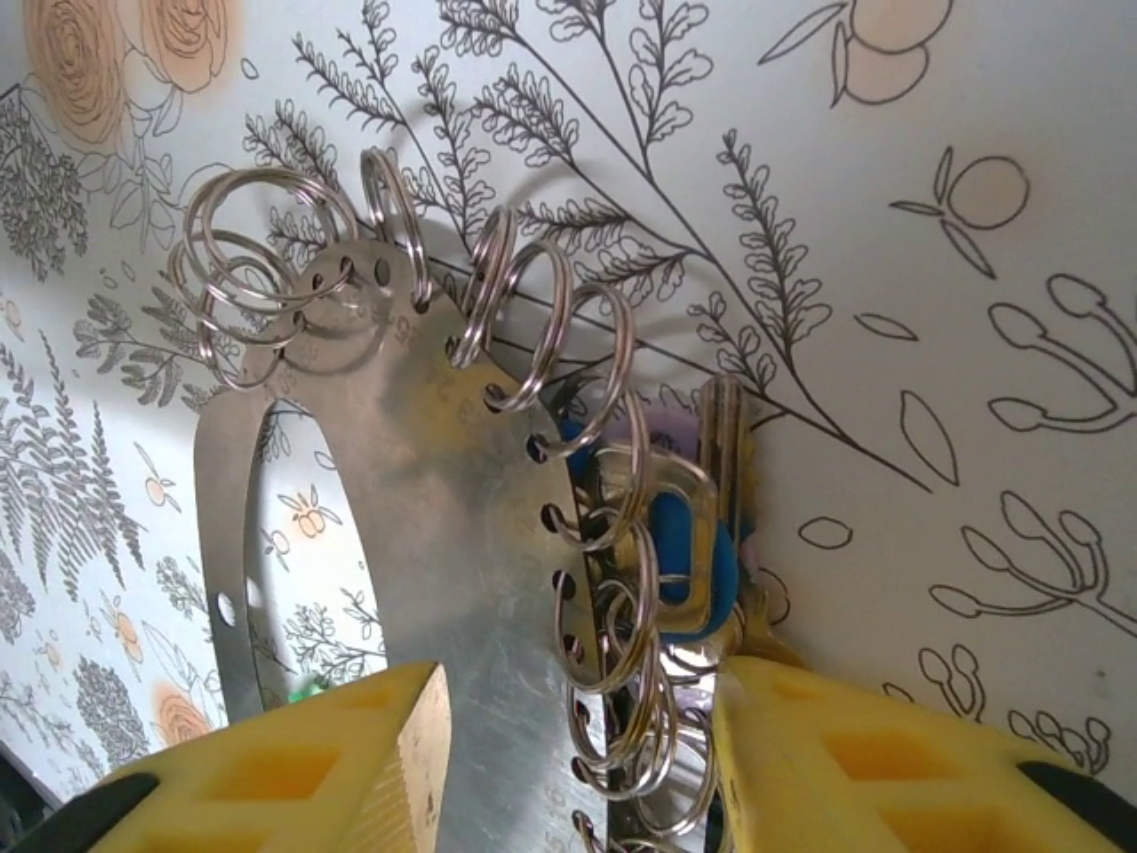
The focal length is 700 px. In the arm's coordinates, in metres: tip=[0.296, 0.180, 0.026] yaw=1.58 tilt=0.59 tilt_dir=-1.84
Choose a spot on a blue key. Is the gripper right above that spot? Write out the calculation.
Blue key: pixel (684, 553)
Where the gripper would land: (602, 669)
Error right in the picture: about 0.010 m
Error up in the picture: about 0.018 m
Picture right, in the arm's axes = (cos(yaw), sin(yaw)) = (cos(1.58), sin(1.58)) = (-0.009, 1.000)
Picture up, in the arm's axes = (-sin(yaw), cos(yaw)) = (-1.000, -0.009)
Move = error right * picture right + error up * picture up = 0.010 * (-0.009, 1.000) + 0.018 * (-1.000, -0.009) = (-0.018, 0.010) m
Goal = tip + move = (0.296, 0.180) + (-0.018, 0.010) = (0.278, 0.190) m
Distance to move = sqrt((-0.018)^2 + 0.010^2) = 0.021 m
Lined up (within 0.02 m)? 0.021 >= 0.02, so no
